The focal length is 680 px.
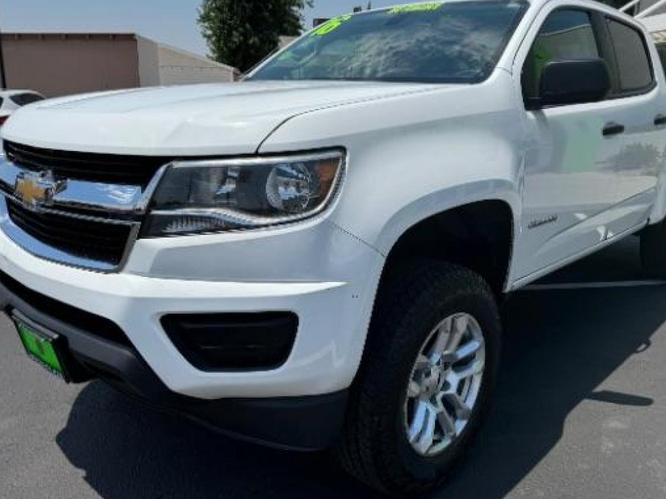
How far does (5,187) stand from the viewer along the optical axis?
265cm

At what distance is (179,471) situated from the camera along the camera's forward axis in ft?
8.88

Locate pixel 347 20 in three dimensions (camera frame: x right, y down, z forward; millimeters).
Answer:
(83, -1317, 3902)

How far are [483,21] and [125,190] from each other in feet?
6.50

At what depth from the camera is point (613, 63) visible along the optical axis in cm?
379

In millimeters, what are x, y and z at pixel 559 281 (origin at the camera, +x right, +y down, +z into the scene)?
(1794, 251, 5319)

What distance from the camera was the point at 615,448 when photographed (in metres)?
2.80

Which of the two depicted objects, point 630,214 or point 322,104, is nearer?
point 322,104

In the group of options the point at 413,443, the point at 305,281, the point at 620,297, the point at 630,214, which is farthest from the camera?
the point at 620,297

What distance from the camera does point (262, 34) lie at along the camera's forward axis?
3339cm

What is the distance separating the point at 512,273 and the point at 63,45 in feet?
88.5

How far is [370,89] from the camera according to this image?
2460 mm

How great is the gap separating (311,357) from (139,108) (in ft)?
3.18

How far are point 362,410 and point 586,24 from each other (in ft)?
8.57

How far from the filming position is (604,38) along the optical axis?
149 inches

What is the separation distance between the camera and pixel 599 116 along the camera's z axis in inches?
132

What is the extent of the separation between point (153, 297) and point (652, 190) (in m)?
3.49

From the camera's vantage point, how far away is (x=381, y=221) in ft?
6.62

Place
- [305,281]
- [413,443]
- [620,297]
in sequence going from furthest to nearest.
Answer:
1. [620,297]
2. [413,443]
3. [305,281]

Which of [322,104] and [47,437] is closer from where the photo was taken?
[322,104]

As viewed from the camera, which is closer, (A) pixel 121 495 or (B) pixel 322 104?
(B) pixel 322 104

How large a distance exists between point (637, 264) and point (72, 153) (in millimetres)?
4960

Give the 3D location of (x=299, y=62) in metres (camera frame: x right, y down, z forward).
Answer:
(-0.18, -1.02, 3.70)
